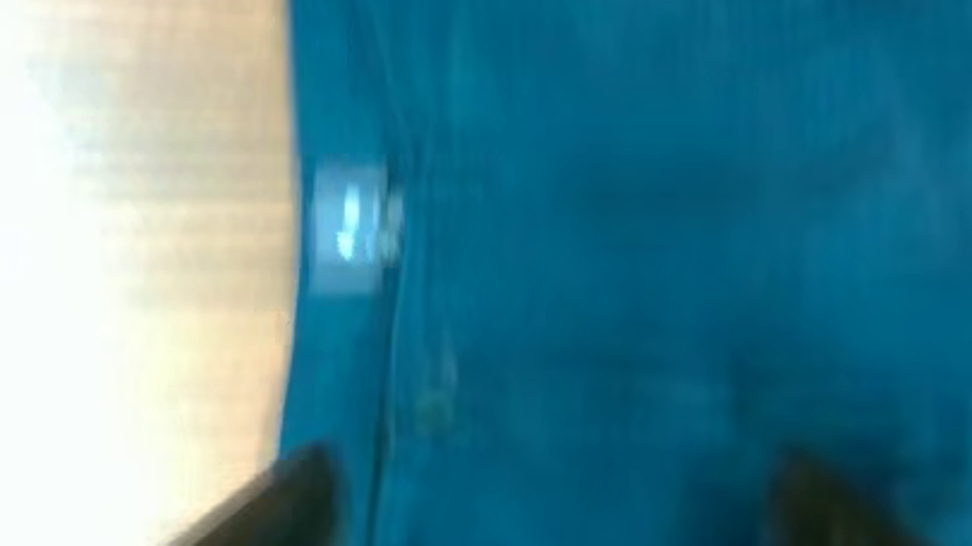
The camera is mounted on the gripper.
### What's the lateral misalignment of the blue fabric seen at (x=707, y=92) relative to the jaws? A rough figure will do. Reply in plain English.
7 cm to the right, more or less.

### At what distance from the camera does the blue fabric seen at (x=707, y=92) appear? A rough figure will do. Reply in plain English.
The blue fabric seen at (x=707, y=92) sits about 39 cm away.

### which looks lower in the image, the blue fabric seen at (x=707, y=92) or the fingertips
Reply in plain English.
The fingertips are lower in the image.

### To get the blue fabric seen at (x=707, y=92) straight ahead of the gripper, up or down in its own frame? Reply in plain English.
In gripper coordinates, the vertical direction toward the blue fabric seen at (x=707, y=92) is down.

